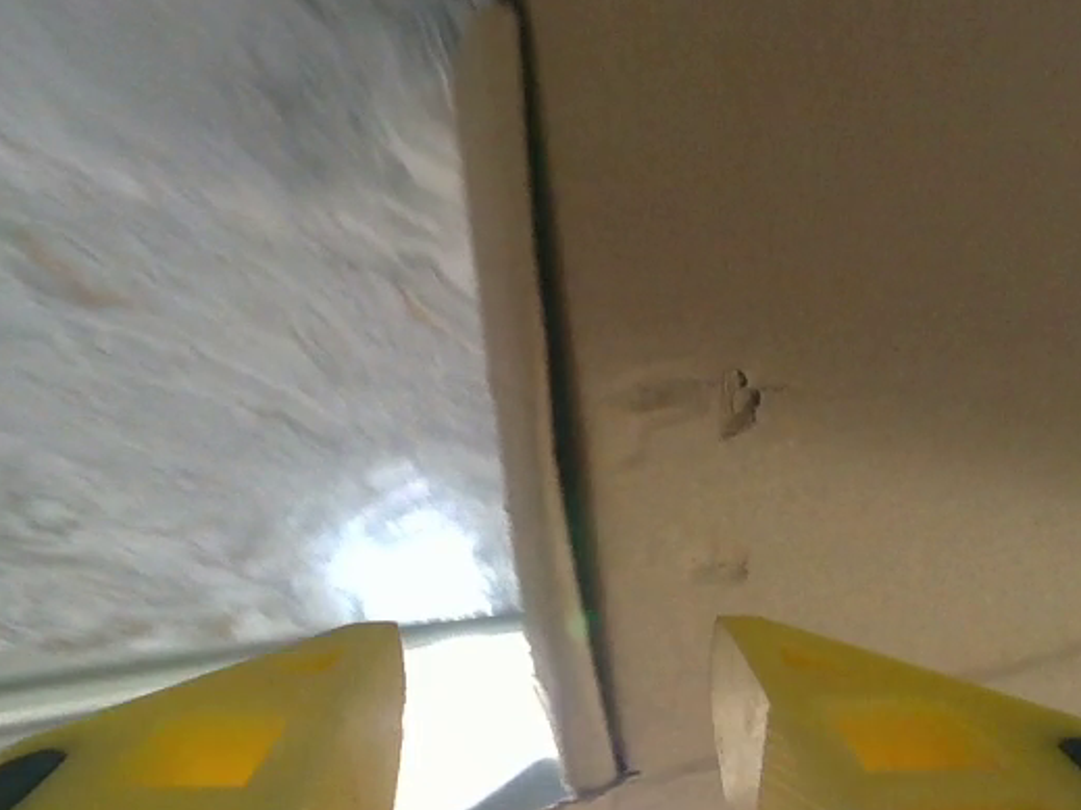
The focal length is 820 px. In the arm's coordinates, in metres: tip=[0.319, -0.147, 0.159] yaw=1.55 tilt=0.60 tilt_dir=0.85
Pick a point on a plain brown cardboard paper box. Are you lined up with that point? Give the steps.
Plain brown cardboard paper box: pixel (890, 196)
Going straight down, the gripper lands at: (253, 91)
Gap right in the image ≈ 0.112 m
Gap up in the image ≈ -0.013 m
Image right, in the arm's axes = (cos(yaw), sin(yaw)) = (cos(1.55), sin(1.55)) = (0.021, 1.000)
Image up, in the arm's axes = (-sin(yaw), cos(yaw)) = (-1.000, 0.021)
Move = gap right × image right + gap up × image up = 0.112 × (0.021, 1.000) + (-0.013) × (-1.000, 0.021) = (0.015, 0.112) m
Goal = tip + move = (0.319, -0.147) + (0.015, 0.112) = (0.334, -0.035) m
Length of the move = √(0.015² + 0.112²) = 0.113 m
Lined up (within 0.02 m)? 0.113 ≥ 0.02, so no
